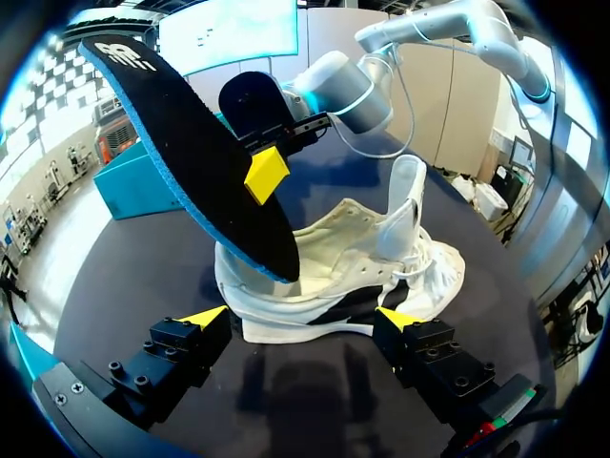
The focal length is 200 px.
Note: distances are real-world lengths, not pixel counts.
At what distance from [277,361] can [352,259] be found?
13.4 centimetres

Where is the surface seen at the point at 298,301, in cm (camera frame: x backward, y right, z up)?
(-14.2, -0.3, -5.0)

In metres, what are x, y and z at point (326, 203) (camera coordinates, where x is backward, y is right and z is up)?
(-0.373, 0.043, 0.056)

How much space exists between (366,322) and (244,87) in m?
0.267

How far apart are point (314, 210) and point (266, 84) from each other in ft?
0.764

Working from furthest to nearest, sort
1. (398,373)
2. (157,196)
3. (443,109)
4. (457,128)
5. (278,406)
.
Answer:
(457,128), (443,109), (157,196), (278,406), (398,373)

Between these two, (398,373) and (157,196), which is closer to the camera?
(398,373)

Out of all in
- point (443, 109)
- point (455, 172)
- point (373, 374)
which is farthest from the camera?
point (455, 172)

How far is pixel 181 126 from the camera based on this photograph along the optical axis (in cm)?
7.4

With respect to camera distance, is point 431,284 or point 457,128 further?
point 457,128

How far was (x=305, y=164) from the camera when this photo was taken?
1.642ft

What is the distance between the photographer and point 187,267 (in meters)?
0.267

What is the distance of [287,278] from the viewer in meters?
0.130

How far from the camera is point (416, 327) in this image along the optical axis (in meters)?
0.069

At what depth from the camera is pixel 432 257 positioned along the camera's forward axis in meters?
0.156

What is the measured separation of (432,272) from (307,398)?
0.566 feet

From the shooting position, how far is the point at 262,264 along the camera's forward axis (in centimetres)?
10.6

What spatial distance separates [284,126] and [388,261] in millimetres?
158

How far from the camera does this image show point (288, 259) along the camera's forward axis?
0.460 ft

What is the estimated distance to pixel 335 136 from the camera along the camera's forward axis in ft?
2.253

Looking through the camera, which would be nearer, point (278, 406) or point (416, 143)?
point (278, 406)

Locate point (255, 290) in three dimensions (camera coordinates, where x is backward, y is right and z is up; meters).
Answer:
(-0.144, -0.035, -0.042)

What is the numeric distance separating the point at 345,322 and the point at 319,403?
0.089 metres
